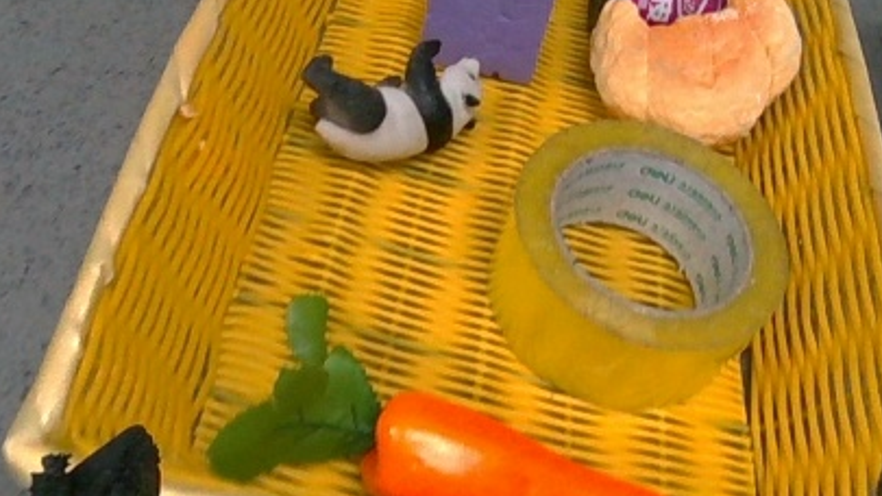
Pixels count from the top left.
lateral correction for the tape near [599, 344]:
Right 4.9 centimeters
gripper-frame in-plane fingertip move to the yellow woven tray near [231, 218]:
Left 8.7 centimeters / down 7.4 centimeters
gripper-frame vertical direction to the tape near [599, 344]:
Down
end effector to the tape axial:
17.8 centimeters
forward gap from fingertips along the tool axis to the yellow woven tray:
23.0 centimeters
